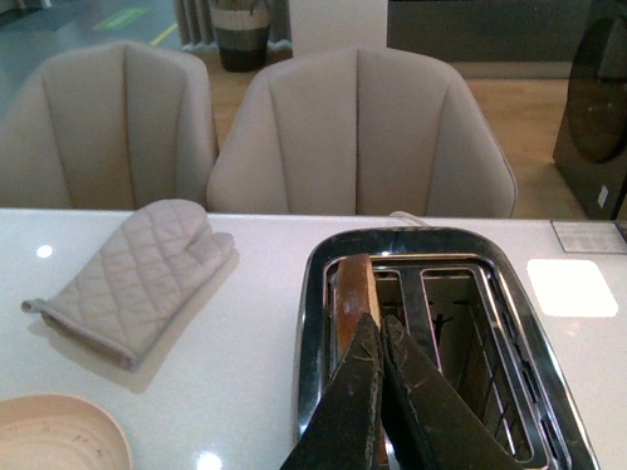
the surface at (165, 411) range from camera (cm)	48.5
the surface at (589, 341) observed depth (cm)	53.2
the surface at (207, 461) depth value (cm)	44.2
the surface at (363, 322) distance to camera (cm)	9.5
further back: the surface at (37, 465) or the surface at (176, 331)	surface at (176, 331)
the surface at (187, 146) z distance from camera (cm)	86.6
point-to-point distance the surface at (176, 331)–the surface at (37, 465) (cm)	17.7
